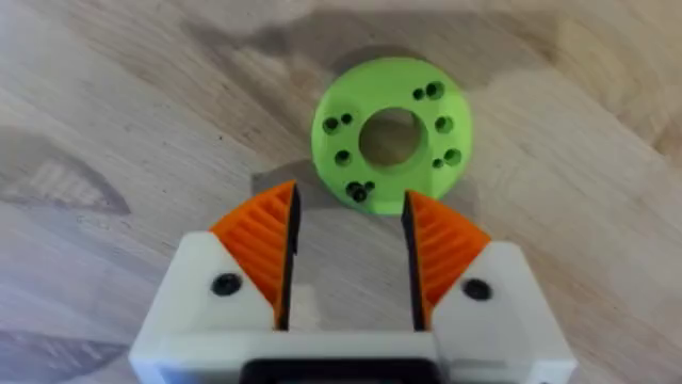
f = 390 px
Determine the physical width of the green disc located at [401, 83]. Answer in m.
Looks like 0.088 metres.

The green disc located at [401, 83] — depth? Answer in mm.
I'd say 207 millimetres.

